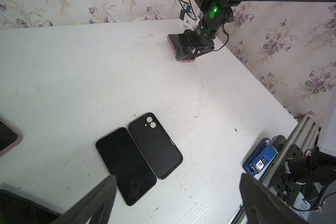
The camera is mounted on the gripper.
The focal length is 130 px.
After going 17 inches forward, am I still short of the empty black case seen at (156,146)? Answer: no
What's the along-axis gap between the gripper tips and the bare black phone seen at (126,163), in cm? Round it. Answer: 14
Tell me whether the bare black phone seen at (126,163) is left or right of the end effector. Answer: left
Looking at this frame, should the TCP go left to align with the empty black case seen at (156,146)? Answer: yes
